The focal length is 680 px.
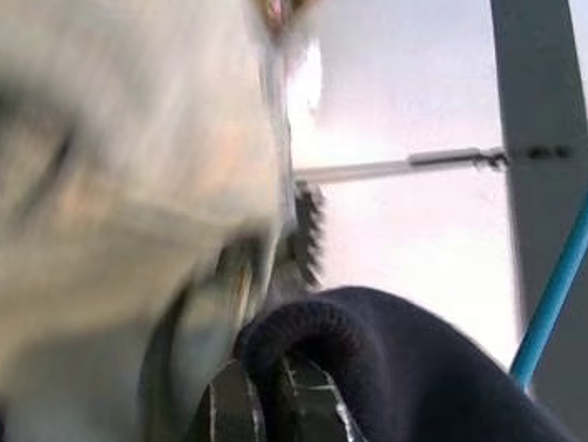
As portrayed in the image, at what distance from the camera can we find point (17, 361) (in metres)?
0.11

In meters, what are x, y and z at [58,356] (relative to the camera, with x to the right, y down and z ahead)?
(-0.041, 0.024, 0.112)

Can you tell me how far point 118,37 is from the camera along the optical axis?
0.330 ft

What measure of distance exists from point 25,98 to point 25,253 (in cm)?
2.7

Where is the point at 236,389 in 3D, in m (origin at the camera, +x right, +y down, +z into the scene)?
(-0.007, 0.022, 0.084)

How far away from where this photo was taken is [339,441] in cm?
7.4

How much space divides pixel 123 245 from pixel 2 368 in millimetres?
30

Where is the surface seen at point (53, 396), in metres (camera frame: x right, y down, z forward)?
(-0.042, 0.031, 0.111)

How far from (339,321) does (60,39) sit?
0.06 meters

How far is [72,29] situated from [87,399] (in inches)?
2.42

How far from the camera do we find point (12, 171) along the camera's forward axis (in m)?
0.10

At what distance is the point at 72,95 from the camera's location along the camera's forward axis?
97mm

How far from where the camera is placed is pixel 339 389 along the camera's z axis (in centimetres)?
9.0

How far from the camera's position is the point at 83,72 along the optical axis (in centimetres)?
9.8

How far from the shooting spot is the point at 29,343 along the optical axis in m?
0.11

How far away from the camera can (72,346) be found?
114 millimetres
